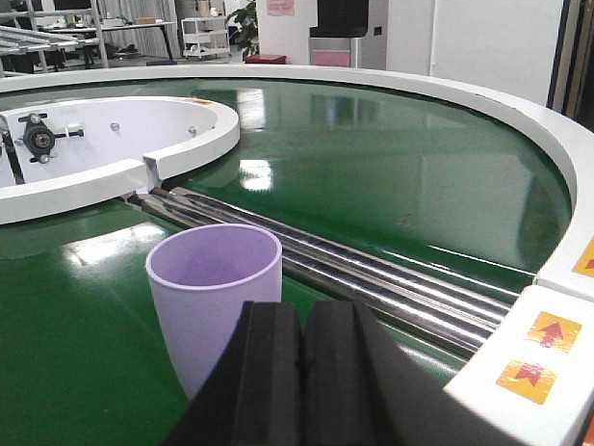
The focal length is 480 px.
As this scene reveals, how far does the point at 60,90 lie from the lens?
4.693 feet

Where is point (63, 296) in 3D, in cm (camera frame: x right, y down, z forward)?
(-20.4, 6.4, 42.2)

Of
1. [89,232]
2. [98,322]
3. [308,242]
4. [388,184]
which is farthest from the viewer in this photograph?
[388,184]

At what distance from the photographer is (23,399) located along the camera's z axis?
31.4 centimetres

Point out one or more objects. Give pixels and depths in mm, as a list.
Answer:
- purple cup [208, 311]: 246 mm

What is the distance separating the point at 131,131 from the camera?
1.067m

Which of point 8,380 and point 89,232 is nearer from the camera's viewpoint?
point 8,380

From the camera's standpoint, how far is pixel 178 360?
27.2cm

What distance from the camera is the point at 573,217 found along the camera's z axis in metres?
0.425

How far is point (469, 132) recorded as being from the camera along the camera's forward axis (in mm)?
827

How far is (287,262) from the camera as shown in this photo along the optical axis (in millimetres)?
464

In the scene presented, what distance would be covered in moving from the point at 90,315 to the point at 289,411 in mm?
358

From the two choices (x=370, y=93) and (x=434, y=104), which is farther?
(x=370, y=93)

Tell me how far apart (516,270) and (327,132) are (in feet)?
1.683

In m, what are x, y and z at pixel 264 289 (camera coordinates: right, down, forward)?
(-0.018, 0.035, 0.256)

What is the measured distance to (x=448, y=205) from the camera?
55.5 cm

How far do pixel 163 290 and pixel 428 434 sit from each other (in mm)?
200

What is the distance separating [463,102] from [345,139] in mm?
333
